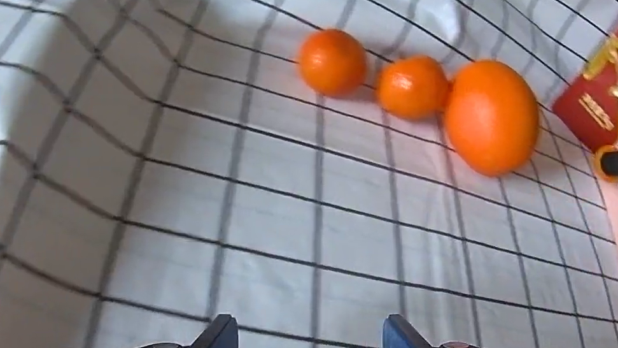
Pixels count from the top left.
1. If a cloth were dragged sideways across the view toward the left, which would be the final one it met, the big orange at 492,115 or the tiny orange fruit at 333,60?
the tiny orange fruit
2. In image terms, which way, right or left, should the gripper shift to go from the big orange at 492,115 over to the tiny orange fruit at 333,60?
left
